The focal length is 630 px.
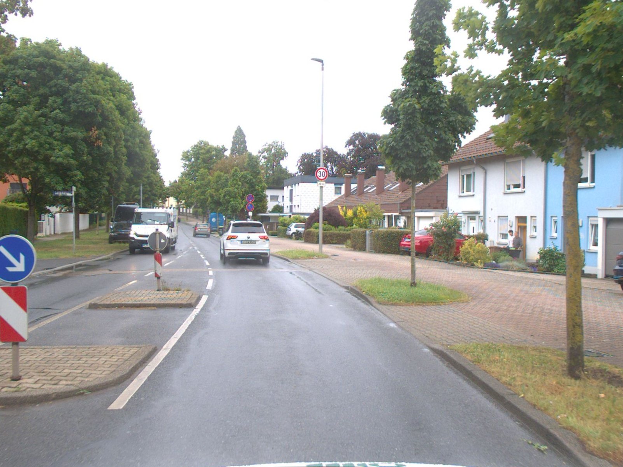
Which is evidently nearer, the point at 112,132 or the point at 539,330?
the point at 539,330

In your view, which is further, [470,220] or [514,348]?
[470,220]

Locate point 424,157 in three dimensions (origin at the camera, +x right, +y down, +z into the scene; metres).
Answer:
(2.63, -1.69, 14.56)

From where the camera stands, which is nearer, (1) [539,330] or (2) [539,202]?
(1) [539,330]

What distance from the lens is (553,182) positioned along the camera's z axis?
89.8 feet

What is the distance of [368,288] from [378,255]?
15337 mm

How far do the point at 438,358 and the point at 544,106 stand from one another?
3.08 metres

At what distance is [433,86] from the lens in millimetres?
14476

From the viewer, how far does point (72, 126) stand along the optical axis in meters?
31.0

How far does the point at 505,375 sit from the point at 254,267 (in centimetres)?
1724

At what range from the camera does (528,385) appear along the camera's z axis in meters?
5.83

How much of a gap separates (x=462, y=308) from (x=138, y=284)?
864cm

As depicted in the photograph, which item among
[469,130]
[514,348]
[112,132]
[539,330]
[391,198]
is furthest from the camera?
[391,198]

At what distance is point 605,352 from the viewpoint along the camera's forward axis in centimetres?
870

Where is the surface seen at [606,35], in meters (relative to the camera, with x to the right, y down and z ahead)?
(2.67, -1.70, 5.63)

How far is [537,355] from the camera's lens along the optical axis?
24.4ft

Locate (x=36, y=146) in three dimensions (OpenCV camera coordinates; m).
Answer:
(-12.55, -3.79, 28.96)

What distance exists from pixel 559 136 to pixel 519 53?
101 cm

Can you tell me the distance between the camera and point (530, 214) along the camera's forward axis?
29.1 meters

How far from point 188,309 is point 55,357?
4547 millimetres

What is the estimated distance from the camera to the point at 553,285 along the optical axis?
16078 mm

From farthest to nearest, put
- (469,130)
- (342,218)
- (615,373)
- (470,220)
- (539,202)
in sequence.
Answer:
(342,218) → (470,220) → (539,202) → (469,130) → (615,373)

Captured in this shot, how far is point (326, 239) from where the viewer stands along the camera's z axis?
4670 cm
